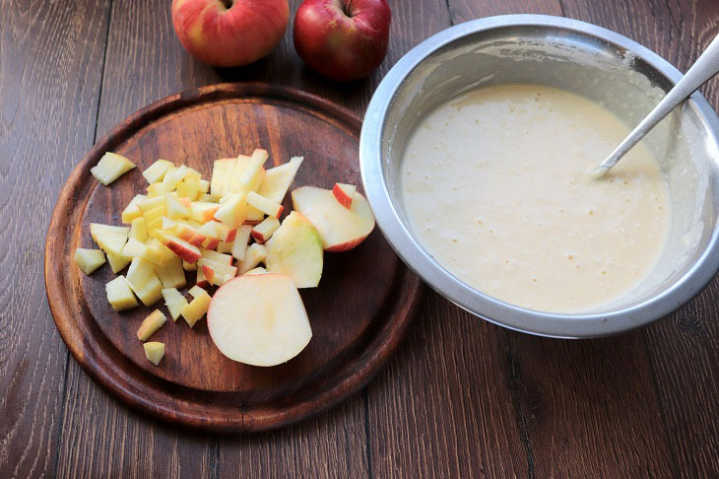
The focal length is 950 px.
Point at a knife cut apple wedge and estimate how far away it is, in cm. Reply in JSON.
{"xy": [259, 319], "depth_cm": 58.4}
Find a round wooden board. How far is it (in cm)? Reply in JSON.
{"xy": [190, 359], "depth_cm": 59.2}
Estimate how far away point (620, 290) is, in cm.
59.8
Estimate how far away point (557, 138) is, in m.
0.649
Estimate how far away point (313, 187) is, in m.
0.638
